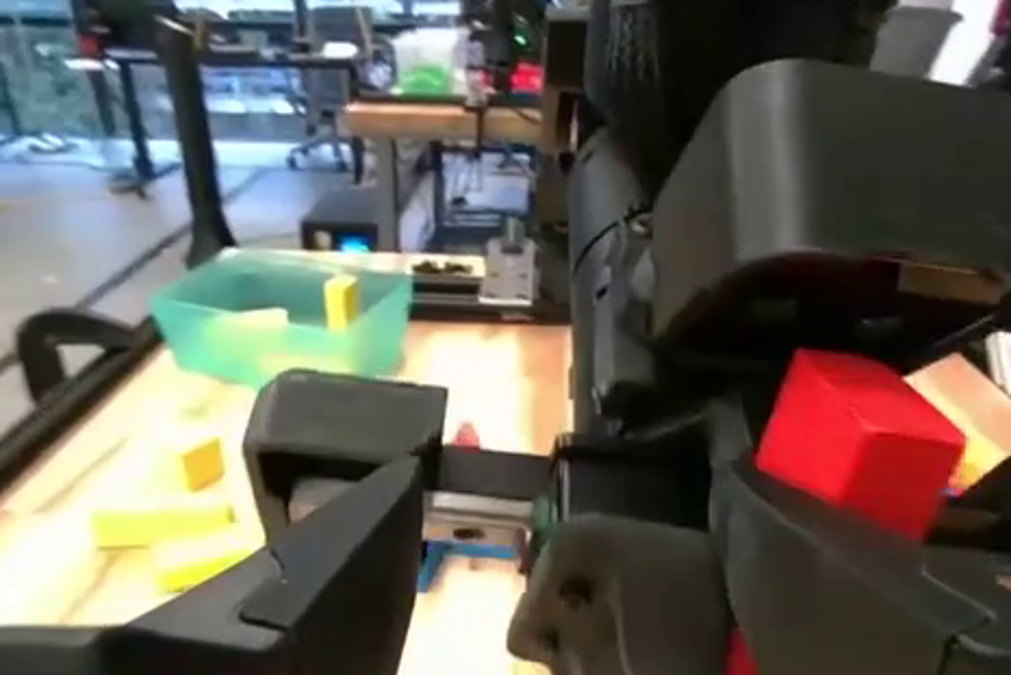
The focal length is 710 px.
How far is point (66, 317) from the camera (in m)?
0.567
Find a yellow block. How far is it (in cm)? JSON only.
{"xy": [161, 517], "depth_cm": 39.0}
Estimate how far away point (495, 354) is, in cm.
61.9
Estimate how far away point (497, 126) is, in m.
1.900
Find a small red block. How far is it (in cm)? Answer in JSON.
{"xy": [860, 443], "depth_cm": 8.8}
